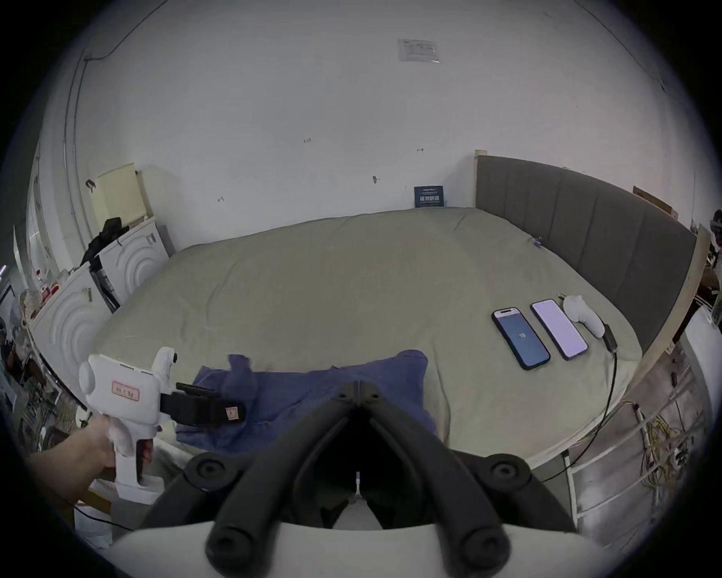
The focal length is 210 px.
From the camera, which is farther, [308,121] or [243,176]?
[243,176]

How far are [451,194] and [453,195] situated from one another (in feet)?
0.046

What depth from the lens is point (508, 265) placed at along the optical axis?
1.697ft

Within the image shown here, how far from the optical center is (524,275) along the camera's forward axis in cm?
46.9

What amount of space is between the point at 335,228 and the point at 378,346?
0.718 metres

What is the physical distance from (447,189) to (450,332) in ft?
3.453

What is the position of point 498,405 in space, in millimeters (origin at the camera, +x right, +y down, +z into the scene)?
(210, 177, 252)

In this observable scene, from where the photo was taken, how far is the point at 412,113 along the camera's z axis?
87.2cm

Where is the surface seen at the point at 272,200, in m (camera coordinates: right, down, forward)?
(-0.531, -0.533, 1.134)

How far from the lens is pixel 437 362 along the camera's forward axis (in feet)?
1.111

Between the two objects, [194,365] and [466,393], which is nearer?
[466,393]

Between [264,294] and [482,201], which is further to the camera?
[482,201]

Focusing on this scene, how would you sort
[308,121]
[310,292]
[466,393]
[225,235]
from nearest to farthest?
[466,393], [310,292], [308,121], [225,235]

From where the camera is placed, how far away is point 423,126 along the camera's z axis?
91.4cm

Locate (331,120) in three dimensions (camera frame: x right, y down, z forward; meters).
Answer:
(-0.158, -0.899, 0.898)

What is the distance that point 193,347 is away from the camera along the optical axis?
41.6 cm

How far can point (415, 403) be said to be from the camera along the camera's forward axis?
25.4 cm

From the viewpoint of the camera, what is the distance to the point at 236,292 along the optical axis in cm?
59.2

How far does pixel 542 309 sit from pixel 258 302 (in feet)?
2.328

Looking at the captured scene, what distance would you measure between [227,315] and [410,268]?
20.60 inches

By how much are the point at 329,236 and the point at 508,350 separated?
0.766 metres

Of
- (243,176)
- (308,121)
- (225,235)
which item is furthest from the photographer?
(225,235)

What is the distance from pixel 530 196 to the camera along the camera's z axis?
0.583m
